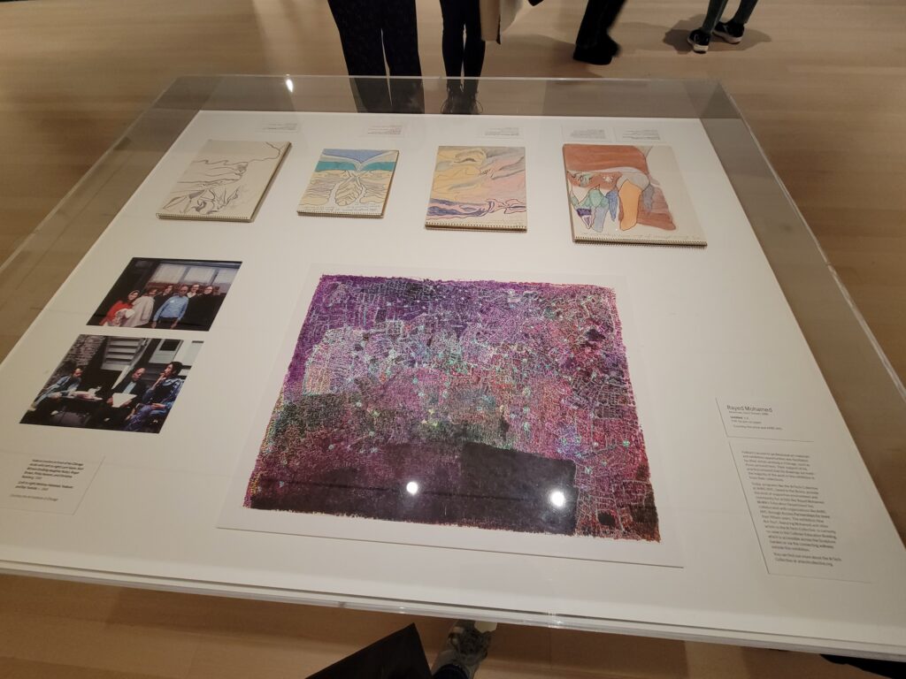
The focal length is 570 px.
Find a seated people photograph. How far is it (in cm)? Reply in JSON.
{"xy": [115, 384], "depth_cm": 92.3}
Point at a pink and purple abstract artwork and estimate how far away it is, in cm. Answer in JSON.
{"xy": [458, 409], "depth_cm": 87.4}
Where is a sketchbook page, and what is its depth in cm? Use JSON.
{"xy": [629, 194], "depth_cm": 113.4}
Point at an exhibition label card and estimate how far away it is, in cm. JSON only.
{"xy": [799, 512], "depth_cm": 77.8}
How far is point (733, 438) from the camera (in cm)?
83.9
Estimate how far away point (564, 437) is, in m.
0.84
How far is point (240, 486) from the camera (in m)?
0.82
